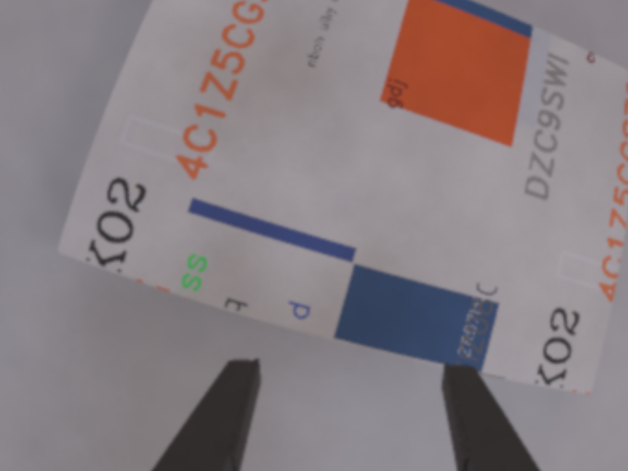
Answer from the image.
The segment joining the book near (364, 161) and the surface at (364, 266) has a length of 41 millimeters.
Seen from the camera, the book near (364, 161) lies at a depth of 212 millimeters.
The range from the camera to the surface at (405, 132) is 215 millimeters.
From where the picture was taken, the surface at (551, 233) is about 220 millimeters away.
